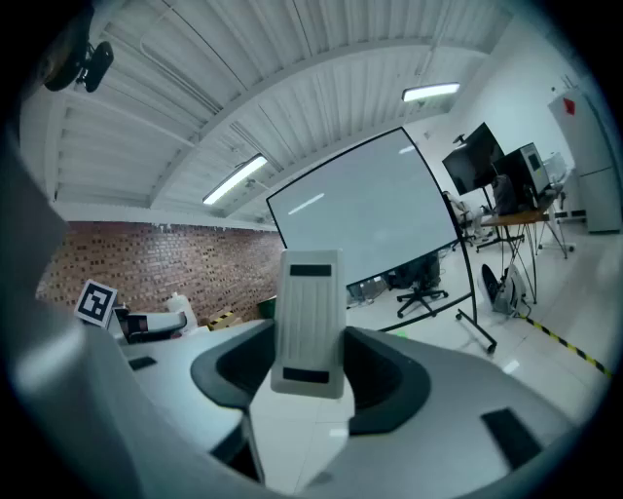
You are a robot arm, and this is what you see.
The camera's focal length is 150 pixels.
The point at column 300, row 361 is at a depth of 9 cm.
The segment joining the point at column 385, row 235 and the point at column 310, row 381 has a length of 101 cm.
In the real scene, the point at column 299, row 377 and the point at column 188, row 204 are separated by 336 cm, point to point.
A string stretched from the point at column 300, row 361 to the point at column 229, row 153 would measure 251 cm.
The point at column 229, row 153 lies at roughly 178 cm from the camera.
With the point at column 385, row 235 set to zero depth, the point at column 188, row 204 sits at 139 cm.
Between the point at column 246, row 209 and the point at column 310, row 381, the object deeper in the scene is the point at column 246, row 209.
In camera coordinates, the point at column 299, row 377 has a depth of 8 cm.
